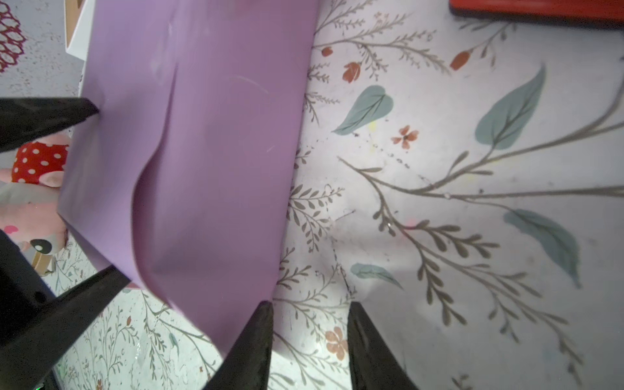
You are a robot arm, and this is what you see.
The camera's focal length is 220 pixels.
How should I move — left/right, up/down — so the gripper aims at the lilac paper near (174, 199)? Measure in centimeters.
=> 5.2 centimeters to the left, then 4.8 centimeters up
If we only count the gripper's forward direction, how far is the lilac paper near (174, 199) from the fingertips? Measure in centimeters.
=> 1.0 centimeters
